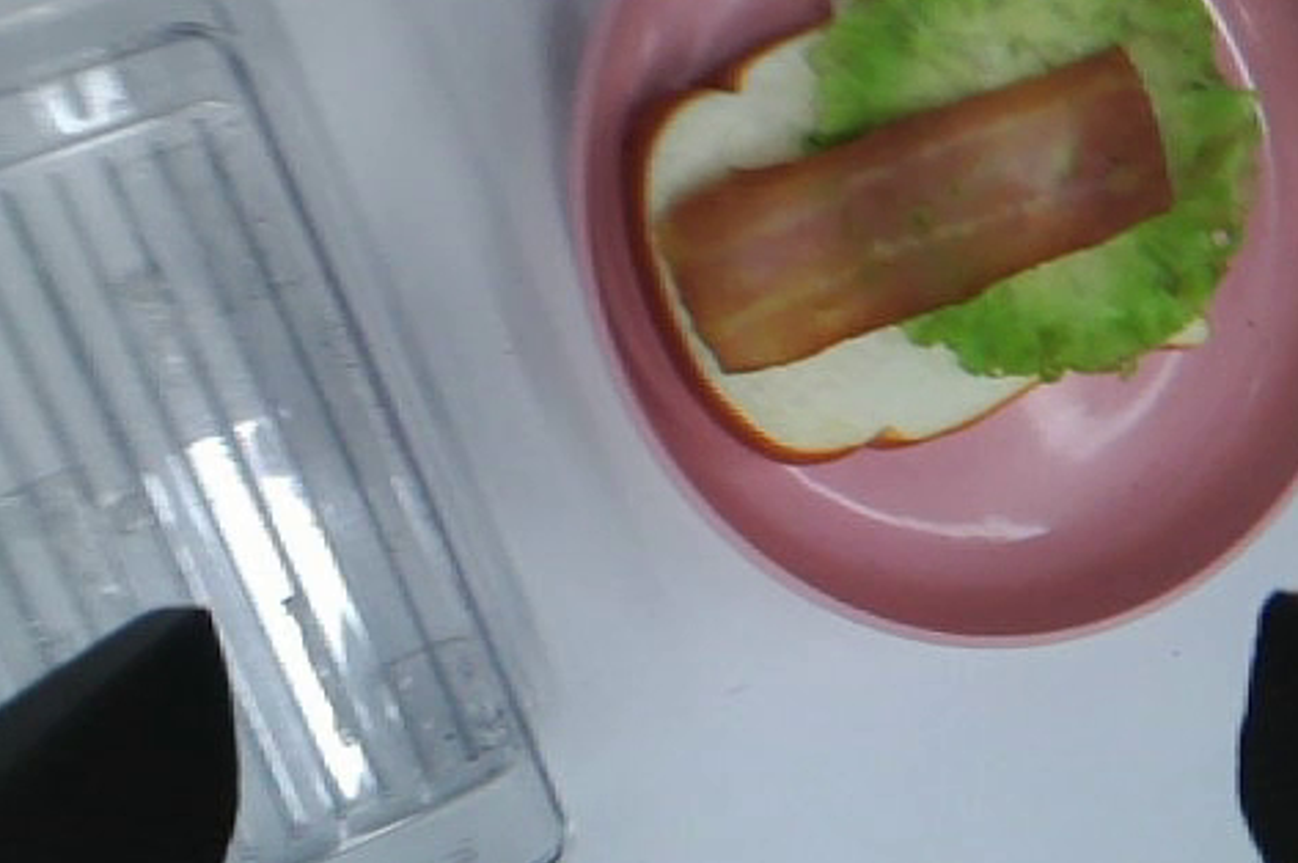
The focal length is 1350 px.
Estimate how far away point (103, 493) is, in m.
0.310
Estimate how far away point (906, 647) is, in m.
0.357
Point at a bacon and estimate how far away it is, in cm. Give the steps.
Pixel: (873, 232)
Edge pixels: (679, 293), (1156, 134)
Apparent span = √((1156 - 679)² + (293 - 134)²) = 503 px
Physical span ≈ 12.4 cm
Depth = focal length · physical span / apparent span = 1350 · 12.4 / 503 = 33.3 cm
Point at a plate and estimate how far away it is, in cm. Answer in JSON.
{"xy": [1051, 520], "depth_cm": 35.9}
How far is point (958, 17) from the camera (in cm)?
32.5
